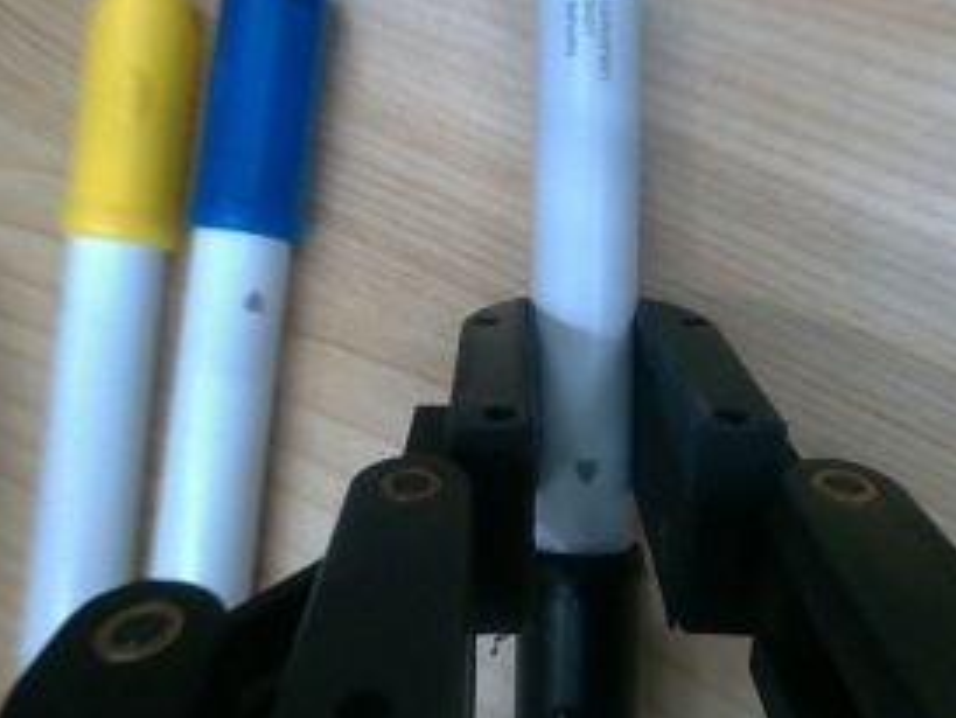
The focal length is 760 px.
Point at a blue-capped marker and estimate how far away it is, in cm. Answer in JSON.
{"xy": [274, 8], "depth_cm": 11.5}
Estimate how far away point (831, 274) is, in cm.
11.5
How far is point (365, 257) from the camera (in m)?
0.126
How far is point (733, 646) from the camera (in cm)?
11.4
